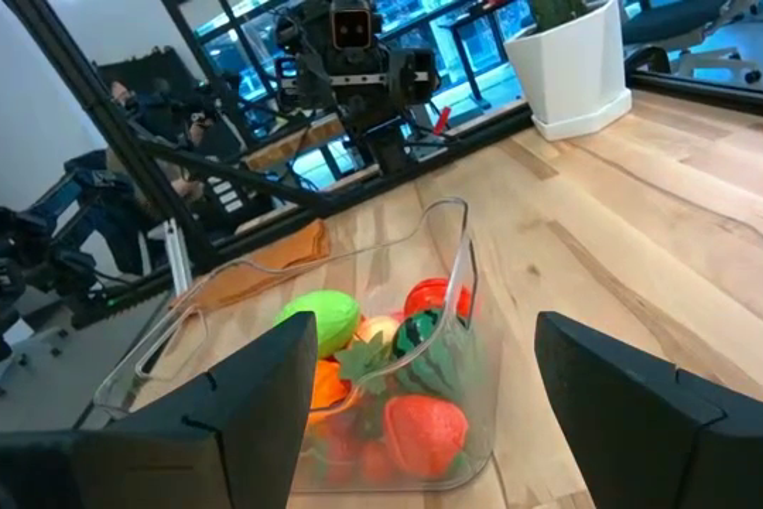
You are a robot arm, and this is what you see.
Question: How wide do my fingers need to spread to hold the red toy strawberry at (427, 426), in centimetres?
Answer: 4.5 cm.

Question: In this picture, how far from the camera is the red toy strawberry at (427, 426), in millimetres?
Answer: 254 mm.

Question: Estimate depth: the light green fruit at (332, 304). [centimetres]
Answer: 32.6 cm.

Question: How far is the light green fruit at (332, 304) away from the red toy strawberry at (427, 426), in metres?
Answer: 0.112 m.

